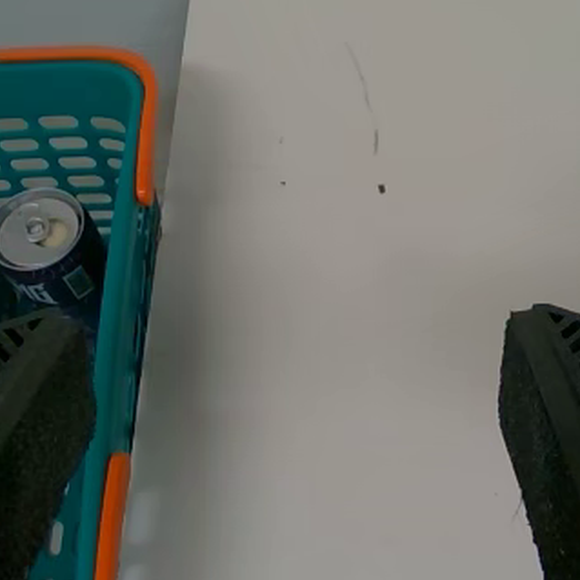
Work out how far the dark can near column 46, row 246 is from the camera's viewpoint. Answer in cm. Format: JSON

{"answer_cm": 39}

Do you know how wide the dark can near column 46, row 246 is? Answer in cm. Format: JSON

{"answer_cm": 5}

